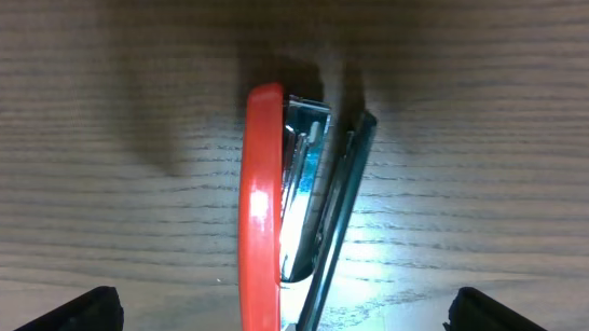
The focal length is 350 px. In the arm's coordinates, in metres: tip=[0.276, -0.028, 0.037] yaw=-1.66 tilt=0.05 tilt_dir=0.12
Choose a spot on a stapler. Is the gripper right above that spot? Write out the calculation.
Stapler: pixel (292, 230)
Spot straight below the gripper: (278, 249)
Error right in the image ≈ 0.004 m
Error up in the image ≈ 0.006 m
Image right, in the arm's axes = (cos(yaw), sin(yaw)) = (cos(-1.66), sin(-1.66)) = (-0.089, -0.996)
Image up, in the arm's axes = (-sin(yaw), cos(yaw)) = (0.996, -0.089)
Move = error right × image right + error up × image up = 0.004 × (-0.089, -0.996) + 0.006 × (0.996, -0.089) = (0.006, -0.005) m
Target = tip + move = (0.276, -0.028) + (0.006, -0.005) = (0.282, -0.033) m
Length of the move = √(0.006² + (-0.005)²) = 0.008 m
Lined up (within 0.02 m)? 0.008 < 0.02, so yes
